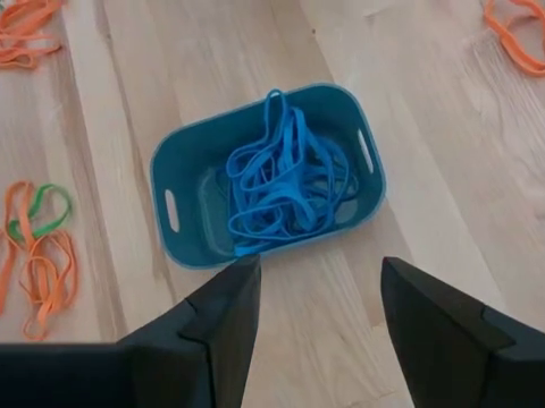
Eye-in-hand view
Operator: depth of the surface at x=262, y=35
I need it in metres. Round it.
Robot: The estimated depth of the surface at x=262, y=35 from the camera is 0.35 m.
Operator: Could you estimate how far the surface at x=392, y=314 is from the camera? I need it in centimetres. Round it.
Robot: The surface at x=392, y=314 is at a depth of 9 cm.
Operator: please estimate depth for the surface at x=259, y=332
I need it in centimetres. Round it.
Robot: The distance between the lens and the surface at x=259, y=332 is 28 cm.
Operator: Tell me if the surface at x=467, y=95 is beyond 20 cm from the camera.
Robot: Yes
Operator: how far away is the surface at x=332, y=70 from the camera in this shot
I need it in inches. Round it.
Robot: From where the picture was taken, the surface at x=332, y=70 is about 13 in away.
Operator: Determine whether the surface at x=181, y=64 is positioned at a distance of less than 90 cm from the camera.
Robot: Yes
